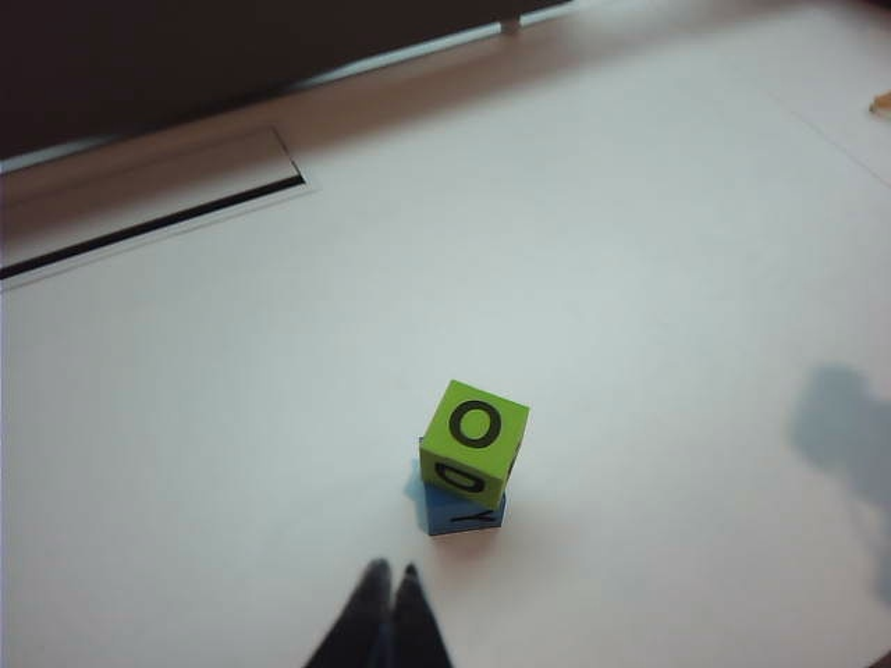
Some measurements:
Looking through the camera, the blue block at (x=453, y=514) is about 16 inches away.
The Euclidean distance from the green block at (x=471, y=441) to the blue block at (x=453, y=514) measures 3 inches.
The breadth of the green block at (x=471, y=441) is about 2 inches.
The green block at (x=471, y=441) sits 14 inches from the camera.
